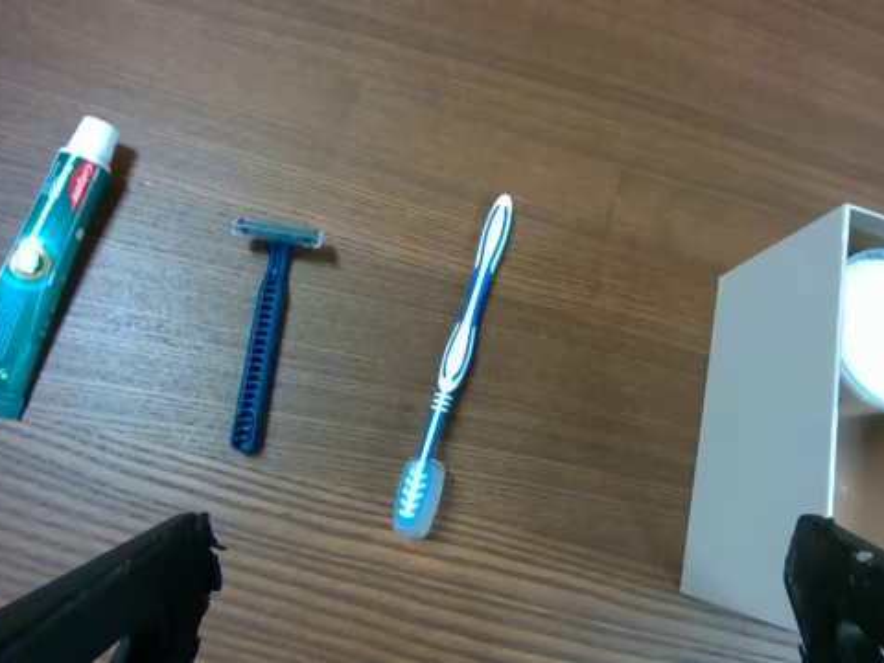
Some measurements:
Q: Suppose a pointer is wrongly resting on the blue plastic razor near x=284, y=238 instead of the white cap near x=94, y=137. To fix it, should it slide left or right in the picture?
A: Left
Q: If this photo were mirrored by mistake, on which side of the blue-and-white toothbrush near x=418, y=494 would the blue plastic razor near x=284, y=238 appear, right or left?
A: Right
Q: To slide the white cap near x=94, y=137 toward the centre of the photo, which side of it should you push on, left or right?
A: Left
